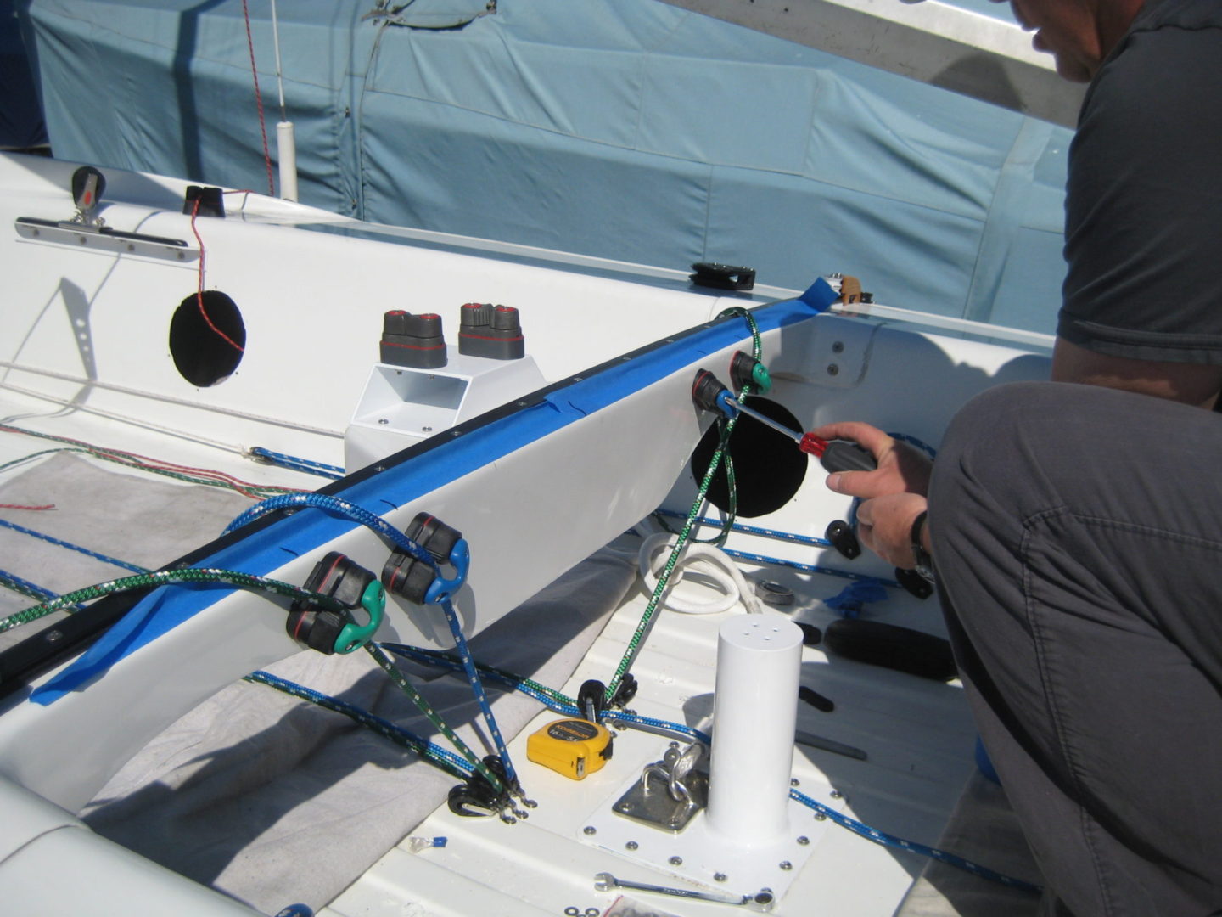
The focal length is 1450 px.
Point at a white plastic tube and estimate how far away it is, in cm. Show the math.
Pixel: (753, 728)
Opposite edges: (746, 844), (765, 614)
Span in the image = sqrt((765 - 746)^2 + (844 - 614)^2) = 231 px
True span: about 19.6 cm
Depth = focal length * true span / span in the image = 1450 * 19.6 / 231 = 123.0 cm
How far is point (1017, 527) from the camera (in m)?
1.040
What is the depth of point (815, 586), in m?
1.771
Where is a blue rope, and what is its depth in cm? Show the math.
Pixel: (709, 741)
Opposite edges: (386, 644), (1036, 888)
Span in the image = sqrt((1036 - 386)^2 + (888 - 644)^2) = 694 px
True span: about 68.6 cm
Depth = focal length * true span / span in the image = 1450 * 68.6 / 694 = 143.3 cm
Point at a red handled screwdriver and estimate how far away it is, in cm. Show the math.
Pixel: (804, 441)
Opposite edges: (692, 384), (872, 469)
Span in the image = sqrt((872 - 692)^2 + (469 - 384)^2) = 199 px
True span: about 19.9 cm
Depth = focal length * true span / span in the image = 1450 * 19.9 / 199 = 145.0 cm
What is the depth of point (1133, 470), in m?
1.003
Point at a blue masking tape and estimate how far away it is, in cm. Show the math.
Pixel: (414, 486)
Opposite edges: (36, 694), (824, 284)
Span in the image = sqrt((824 - 36)^2 + (694 - 284)^2) = 888 px
True span: about 74.4 cm
Depth = focal length * true span / span in the image = 1450 * 74.4 / 888 = 121.5 cm
